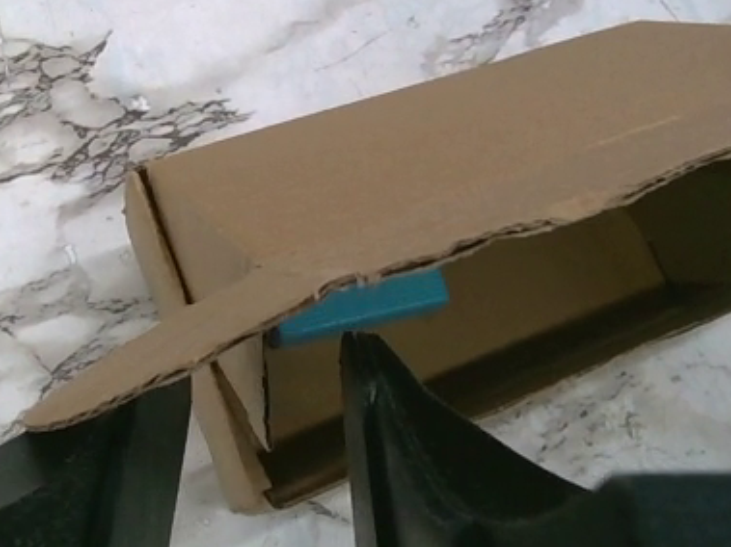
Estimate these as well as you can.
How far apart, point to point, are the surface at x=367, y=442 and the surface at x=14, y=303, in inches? 6.3 inches
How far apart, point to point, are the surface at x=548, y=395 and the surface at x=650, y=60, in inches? 4.4 inches
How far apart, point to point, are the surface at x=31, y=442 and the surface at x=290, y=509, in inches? 5.8 inches
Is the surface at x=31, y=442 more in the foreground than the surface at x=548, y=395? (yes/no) Yes
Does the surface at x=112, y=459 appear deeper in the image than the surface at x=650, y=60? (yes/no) No
